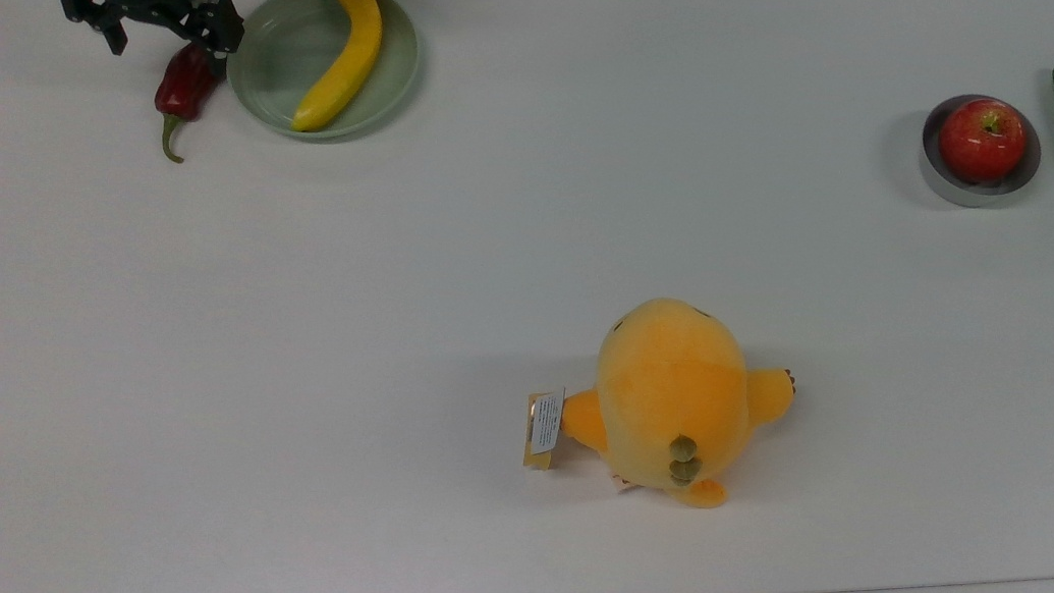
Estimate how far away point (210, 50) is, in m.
0.86
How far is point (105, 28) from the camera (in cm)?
84.5
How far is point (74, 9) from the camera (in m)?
0.83
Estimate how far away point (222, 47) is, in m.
0.86
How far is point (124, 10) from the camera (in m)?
0.81
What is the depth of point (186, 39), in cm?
83.9
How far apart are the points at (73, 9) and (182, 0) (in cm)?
11.1
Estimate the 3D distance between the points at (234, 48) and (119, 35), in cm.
12.5
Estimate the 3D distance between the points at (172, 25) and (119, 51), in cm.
9.9
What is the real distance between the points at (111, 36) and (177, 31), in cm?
8.1
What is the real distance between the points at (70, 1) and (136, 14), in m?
0.06
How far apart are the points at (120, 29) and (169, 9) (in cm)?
9.8
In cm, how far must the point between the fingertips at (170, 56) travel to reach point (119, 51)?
4.5
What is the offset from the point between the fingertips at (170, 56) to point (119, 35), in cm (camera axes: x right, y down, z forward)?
-3.9, -1.7, -1.9
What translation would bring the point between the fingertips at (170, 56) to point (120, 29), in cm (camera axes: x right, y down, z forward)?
-3.7, -2.3, -2.1
